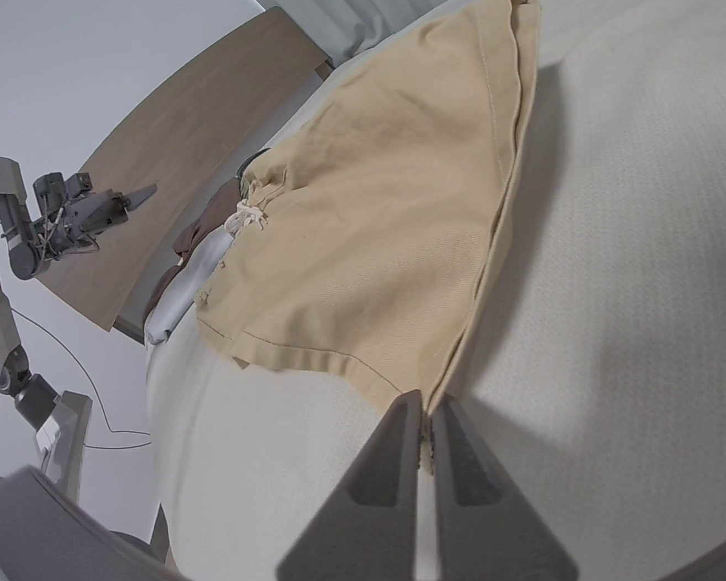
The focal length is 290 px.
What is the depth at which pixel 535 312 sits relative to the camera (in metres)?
0.088

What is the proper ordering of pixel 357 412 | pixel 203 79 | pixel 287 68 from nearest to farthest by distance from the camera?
pixel 357 412, pixel 203 79, pixel 287 68

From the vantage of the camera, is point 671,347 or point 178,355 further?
point 178,355

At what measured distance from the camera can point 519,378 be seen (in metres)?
0.083

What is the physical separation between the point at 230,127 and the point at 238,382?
1.136m

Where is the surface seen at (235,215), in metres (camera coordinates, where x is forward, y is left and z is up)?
(0.438, 0.204, 0.112)

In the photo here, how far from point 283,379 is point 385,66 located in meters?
0.208

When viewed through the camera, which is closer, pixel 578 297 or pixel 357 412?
pixel 578 297

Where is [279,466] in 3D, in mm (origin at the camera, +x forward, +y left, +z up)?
(146, 47, -94)

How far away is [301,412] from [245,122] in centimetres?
122.8

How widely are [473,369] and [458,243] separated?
0.169 feet

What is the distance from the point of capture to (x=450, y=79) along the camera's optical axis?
12.3 centimetres

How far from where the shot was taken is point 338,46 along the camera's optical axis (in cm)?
106.3

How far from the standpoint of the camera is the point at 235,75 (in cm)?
97.3

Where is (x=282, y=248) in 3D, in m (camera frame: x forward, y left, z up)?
(0.269, 0.076, 0.038)

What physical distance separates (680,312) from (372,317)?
12.0 cm

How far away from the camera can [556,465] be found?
64mm

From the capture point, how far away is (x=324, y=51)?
3.724 ft

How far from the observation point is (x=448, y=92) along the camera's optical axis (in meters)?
0.126

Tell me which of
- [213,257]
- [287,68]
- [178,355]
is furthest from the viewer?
[287,68]

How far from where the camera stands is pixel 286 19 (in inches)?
39.92

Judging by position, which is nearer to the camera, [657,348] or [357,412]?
[657,348]

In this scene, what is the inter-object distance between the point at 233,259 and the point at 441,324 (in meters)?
0.317
